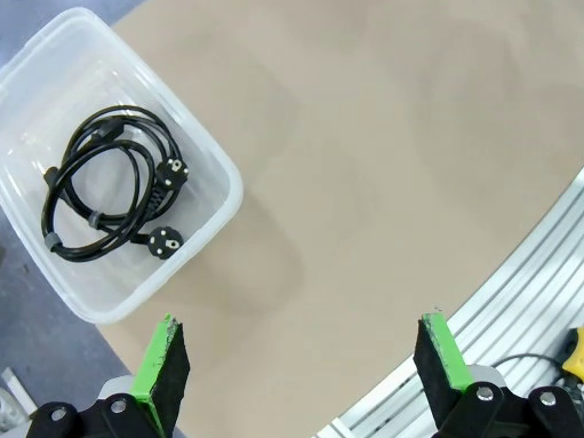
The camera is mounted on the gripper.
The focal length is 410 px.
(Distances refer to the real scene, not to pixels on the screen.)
Input: I want to know how far pixel (41, 359) is from pixel (0, 40). No need to be exact.
Output: 148 cm
Input: I want to know how far pixel (198, 383) is from pixel (104, 280). No need to be exact.
Output: 16 cm
Input: I want to know how far pixel (30, 54) is from pixel (262, 34). No need to be exact.
Output: 30 cm
Input: which one closer to camera, pixel (41, 359) or pixel (198, 383)?
Output: pixel (198, 383)
Input: From where this photo was taken, how far away is pixel (30, 54)? No need to be exact.
Output: 40 cm
Input: Which is nearer in depth, pixel (84, 355) or pixel (0, 40)?
Output: pixel (84, 355)
Input: Guess how far pixel (262, 34) is from the lens. No need to be exact.
Output: 52 cm
Input: Compute the depth of pixel (104, 280) in camera coordinates. No need to be exact.
Output: 44 cm
